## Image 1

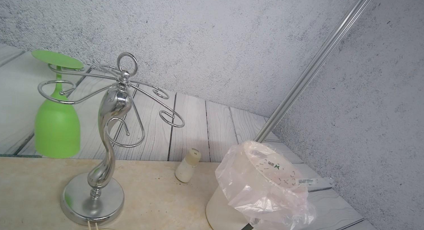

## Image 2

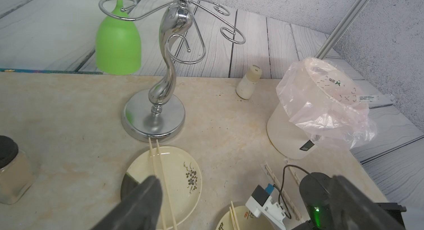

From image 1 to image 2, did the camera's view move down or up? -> Down
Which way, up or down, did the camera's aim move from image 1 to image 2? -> Down
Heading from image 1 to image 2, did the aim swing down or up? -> Down
